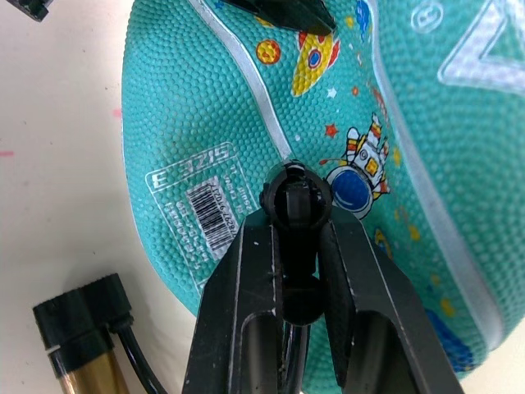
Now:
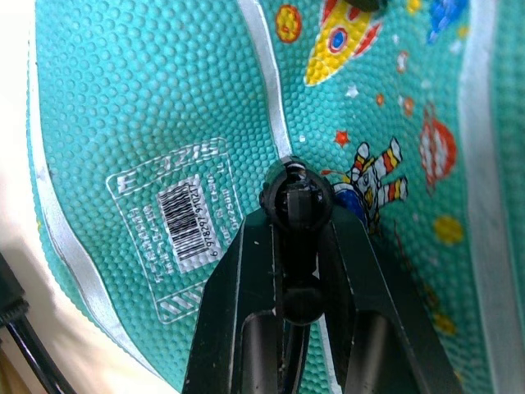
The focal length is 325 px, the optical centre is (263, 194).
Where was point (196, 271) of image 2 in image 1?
hidden
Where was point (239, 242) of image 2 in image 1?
on the gripper
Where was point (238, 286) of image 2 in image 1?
on the gripper
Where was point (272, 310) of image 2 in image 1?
on the gripper
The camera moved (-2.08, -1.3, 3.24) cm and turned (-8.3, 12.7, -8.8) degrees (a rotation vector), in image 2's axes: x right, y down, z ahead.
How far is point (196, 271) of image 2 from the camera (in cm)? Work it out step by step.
Same point in image 1: hidden, so can't triangulate
Depth by eye ≈ 9.4 cm
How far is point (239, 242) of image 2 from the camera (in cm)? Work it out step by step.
Same point in image 1: it moves with the camera, so can't triangulate
Depth by eye ≈ 7.5 cm
